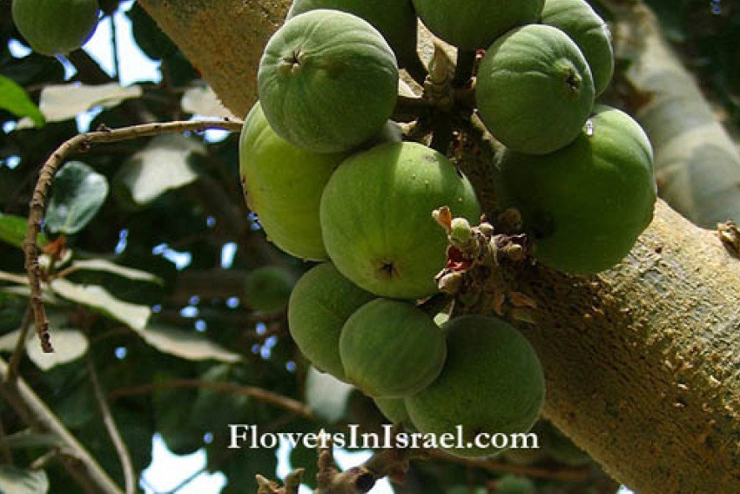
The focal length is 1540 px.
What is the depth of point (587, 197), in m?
0.302
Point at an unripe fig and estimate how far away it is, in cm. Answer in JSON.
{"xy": [584, 194], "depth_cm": 30.2}
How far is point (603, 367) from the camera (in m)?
0.330
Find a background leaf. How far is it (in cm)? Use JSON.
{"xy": [102, 302], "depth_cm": 52.2}
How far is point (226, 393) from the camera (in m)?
0.613
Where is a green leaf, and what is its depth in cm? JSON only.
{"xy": [80, 99], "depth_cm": 54.4}
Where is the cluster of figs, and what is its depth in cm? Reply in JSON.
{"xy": [400, 181], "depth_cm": 29.0}
